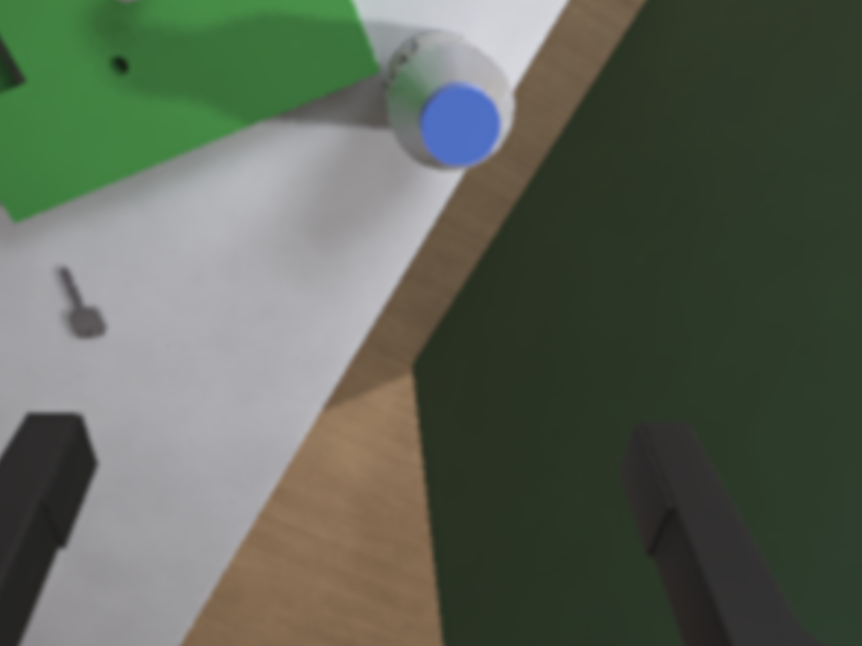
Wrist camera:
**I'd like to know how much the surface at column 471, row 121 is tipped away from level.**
0 deg.

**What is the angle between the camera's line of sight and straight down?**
28 deg.

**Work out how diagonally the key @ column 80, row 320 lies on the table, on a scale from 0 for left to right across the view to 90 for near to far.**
79 deg.

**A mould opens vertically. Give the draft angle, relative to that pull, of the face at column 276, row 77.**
90 deg.

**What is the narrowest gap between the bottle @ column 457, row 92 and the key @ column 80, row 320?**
8.1 inches.

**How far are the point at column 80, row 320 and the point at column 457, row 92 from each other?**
10.8 inches.

